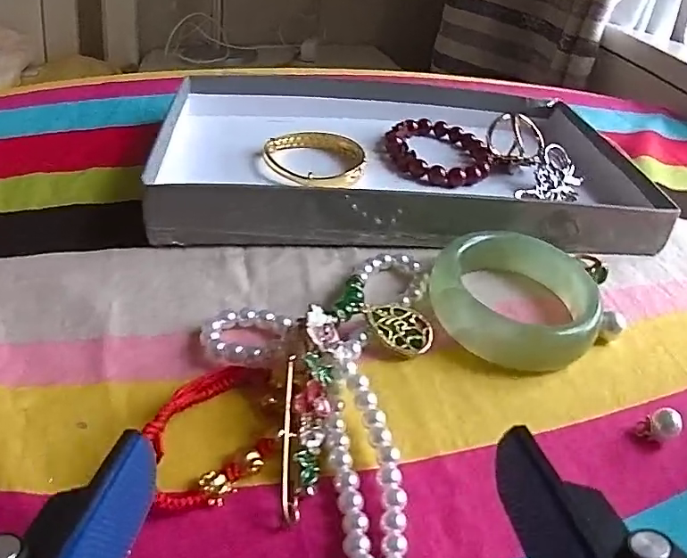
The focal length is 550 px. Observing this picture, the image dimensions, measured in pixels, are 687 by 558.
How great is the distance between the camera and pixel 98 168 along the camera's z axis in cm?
31.4

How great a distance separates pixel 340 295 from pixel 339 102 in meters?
0.205

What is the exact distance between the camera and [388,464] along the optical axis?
164mm

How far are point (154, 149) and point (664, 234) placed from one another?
29.2cm

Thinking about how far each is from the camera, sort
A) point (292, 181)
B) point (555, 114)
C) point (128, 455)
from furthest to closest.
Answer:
point (555, 114)
point (292, 181)
point (128, 455)

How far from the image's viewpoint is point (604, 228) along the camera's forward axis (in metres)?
0.278

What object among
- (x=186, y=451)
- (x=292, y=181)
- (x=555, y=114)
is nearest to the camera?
(x=186, y=451)

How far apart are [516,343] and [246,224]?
0.429 ft

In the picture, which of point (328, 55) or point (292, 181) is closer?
point (292, 181)

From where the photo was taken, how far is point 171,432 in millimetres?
173

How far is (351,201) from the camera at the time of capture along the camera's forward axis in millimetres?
249

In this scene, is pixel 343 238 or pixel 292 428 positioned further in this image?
pixel 343 238

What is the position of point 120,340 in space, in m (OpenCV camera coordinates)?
(-0.088, 0.024, 0.204)

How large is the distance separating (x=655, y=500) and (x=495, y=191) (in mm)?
214

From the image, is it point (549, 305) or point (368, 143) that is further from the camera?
point (368, 143)

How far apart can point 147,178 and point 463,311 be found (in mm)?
154

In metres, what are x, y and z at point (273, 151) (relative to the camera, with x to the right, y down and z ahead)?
(-0.043, -0.080, 0.333)

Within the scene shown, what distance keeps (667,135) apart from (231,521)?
574 millimetres

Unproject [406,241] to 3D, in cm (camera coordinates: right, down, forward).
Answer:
(3.1, -1.9, 26.7)

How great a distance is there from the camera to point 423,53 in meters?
1.245

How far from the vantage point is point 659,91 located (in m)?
0.642

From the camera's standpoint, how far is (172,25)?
1.063 metres

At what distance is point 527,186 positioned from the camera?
0.341 metres
